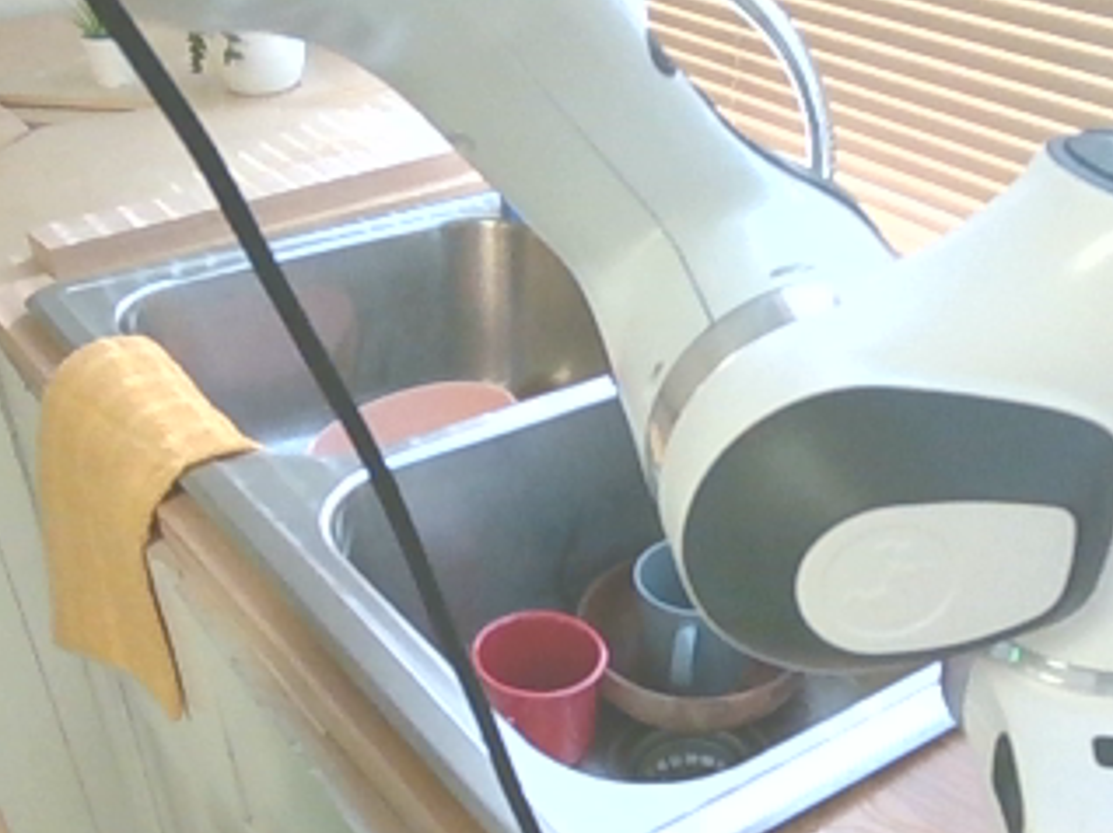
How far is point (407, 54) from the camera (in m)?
0.349
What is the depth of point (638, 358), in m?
0.398
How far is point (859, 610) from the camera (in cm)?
34.0
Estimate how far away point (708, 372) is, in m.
0.350
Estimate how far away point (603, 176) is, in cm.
39.3
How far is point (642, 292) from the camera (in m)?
0.408
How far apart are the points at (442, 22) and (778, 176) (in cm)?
11.5
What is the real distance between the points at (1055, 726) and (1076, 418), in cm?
10.0
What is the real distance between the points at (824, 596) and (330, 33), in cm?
17.6
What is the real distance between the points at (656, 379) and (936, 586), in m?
0.099
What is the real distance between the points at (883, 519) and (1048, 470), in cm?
4.1
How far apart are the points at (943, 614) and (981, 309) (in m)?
0.074
